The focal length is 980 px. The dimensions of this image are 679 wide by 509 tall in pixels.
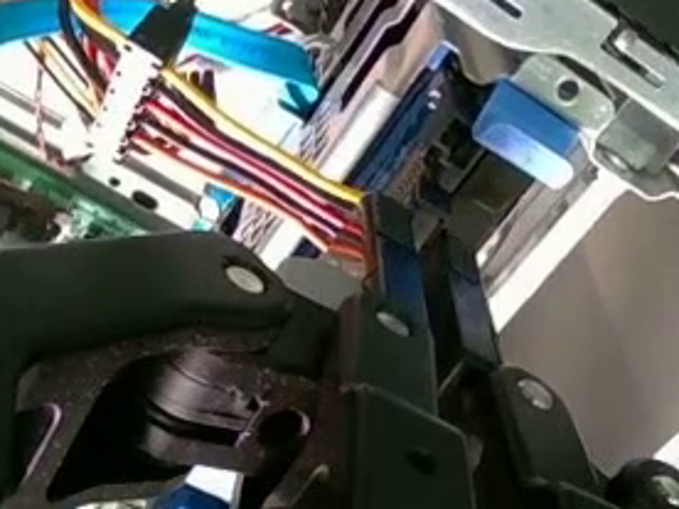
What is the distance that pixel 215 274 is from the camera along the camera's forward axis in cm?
11.1

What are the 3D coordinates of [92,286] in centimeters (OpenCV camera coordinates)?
(-2.5, 0.3, 9.8)

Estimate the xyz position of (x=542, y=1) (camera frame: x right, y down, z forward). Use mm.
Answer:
(28, -35, 137)

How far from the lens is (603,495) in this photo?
0.382 feet

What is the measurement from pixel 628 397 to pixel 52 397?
17.2 centimetres

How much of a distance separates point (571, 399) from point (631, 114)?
0.114 meters

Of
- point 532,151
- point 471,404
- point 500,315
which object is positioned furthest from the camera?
point 500,315

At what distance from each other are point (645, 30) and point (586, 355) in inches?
5.59

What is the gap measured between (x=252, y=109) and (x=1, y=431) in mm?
238

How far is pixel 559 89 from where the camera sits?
15.5cm

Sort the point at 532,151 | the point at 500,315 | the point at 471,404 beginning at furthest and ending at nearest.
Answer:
the point at 500,315 → the point at 532,151 → the point at 471,404

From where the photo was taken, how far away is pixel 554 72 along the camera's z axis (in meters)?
0.152

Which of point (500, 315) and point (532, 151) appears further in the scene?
point (500, 315)

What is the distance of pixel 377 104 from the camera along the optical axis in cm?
16.8

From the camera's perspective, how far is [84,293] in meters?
0.096

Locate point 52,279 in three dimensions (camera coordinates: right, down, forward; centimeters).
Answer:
(-2.8, 0.3, 9.5)

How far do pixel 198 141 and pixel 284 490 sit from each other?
6.6 cm

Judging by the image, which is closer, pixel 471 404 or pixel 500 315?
pixel 471 404

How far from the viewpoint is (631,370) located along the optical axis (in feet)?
0.775

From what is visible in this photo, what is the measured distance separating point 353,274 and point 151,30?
0.046 meters

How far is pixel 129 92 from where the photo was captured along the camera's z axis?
14.4 centimetres

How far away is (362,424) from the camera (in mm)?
93
